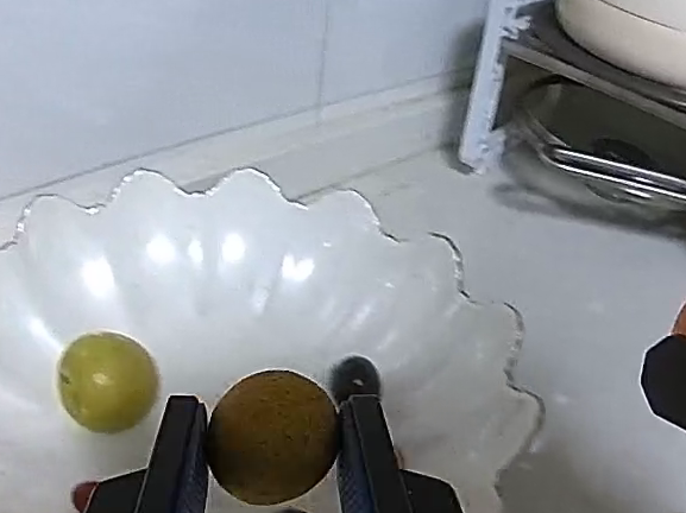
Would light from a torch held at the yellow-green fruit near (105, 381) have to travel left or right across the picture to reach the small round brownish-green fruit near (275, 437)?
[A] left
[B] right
[B]
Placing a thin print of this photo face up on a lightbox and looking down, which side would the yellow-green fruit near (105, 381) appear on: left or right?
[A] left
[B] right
[A]
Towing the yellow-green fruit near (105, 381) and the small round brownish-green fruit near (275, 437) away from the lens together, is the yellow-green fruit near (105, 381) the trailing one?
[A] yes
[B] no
[B]
